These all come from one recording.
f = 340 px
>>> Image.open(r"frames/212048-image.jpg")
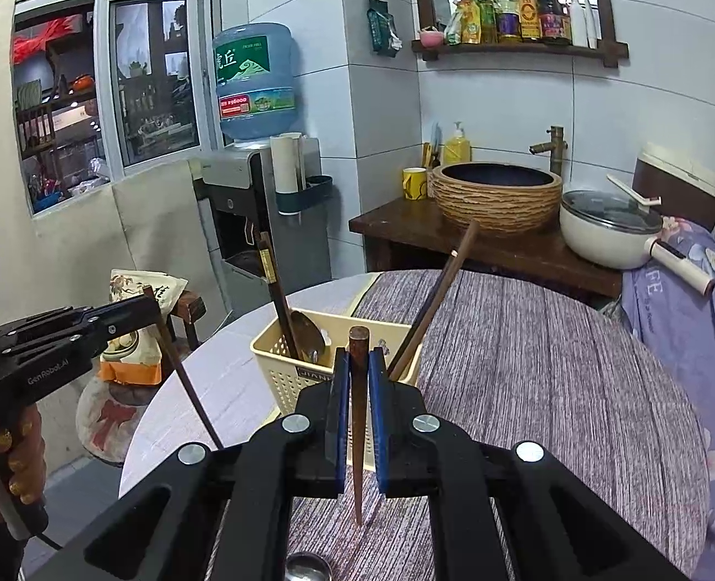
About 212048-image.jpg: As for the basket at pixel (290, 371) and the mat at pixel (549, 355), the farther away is the mat.
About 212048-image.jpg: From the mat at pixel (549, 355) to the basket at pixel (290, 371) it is 15.0 inches.
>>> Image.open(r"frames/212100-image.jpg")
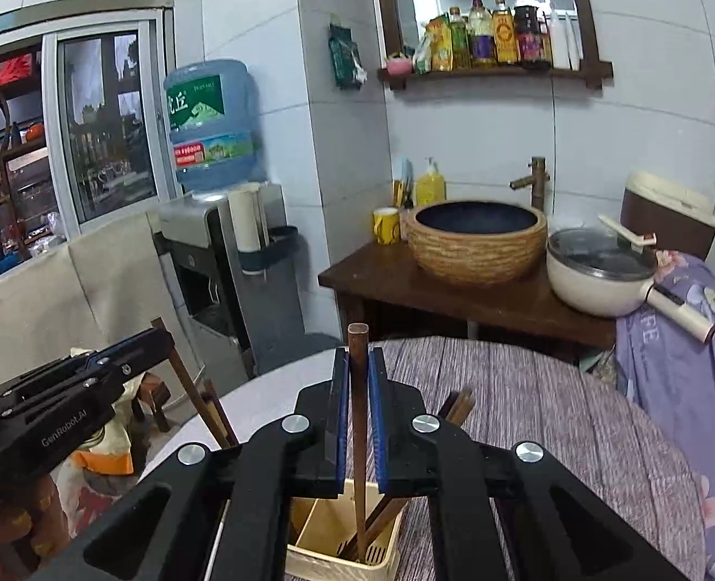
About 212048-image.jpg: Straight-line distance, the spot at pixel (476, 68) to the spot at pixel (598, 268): 31.7 inches.
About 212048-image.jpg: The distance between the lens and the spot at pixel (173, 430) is 14.8 inches.
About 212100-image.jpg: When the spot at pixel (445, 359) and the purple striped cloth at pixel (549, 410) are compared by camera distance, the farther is the spot at pixel (445, 359).
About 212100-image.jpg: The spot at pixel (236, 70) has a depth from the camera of 30.4 inches.
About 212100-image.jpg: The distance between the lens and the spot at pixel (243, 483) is 2.3 inches.
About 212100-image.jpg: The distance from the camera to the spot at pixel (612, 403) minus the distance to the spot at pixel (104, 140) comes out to -16.4 inches.
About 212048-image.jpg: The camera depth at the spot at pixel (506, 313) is 21.4 inches.
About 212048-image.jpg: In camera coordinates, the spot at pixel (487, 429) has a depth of 13.9 inches.
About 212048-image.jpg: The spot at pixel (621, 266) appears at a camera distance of 23.4 inches.
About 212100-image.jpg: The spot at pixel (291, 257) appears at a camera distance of 43.6 inches.
